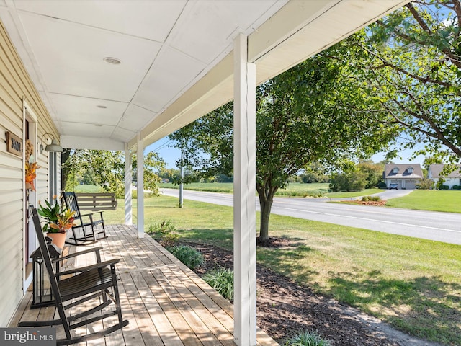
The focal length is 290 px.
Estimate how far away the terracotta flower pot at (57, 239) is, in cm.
341.2
